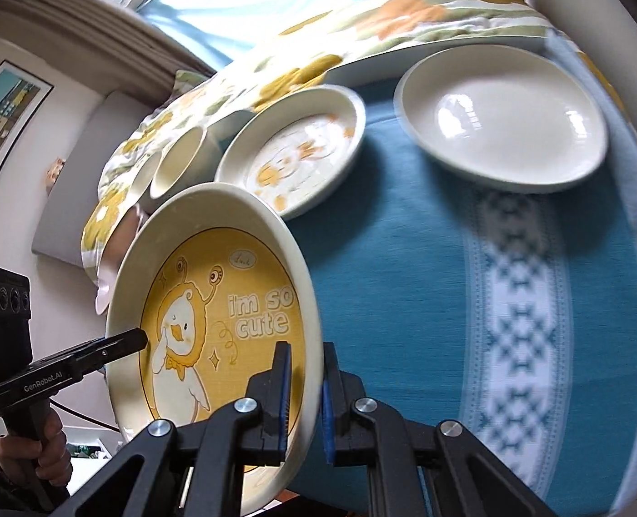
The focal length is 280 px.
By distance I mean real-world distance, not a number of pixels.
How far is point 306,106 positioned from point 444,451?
1.014ft

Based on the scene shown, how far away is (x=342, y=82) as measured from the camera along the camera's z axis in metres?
0.263

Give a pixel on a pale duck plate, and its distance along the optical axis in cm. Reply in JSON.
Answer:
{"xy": [297, 148], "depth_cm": 27.7}

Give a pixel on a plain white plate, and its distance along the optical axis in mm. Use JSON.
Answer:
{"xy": [501, 121], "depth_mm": 175}

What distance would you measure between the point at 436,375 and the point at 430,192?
127 mm

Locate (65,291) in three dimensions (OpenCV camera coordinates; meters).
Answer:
(-1.168, 0.122, 0.896)

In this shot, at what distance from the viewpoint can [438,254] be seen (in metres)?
0.175

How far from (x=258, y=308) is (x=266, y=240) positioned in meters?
0.036

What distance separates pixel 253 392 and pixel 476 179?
173 millimetres

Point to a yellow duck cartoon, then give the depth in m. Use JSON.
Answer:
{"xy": [181, 328], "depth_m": 0.169}

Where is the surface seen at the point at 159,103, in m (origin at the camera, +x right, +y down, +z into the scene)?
(-0.971, -1.004, 1.361)

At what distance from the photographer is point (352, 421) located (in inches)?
2.84

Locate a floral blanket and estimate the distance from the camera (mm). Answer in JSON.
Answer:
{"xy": [347, 48], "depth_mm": 618}

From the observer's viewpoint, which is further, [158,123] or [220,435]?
[158,123]

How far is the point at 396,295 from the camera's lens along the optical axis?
0.180 m

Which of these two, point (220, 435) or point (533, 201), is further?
point (533, 201)

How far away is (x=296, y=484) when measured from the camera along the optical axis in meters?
0.159

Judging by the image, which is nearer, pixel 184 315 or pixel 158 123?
pixel 184 315

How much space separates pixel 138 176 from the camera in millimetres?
411

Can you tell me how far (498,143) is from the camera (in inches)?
6.78

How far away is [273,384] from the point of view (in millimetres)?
88
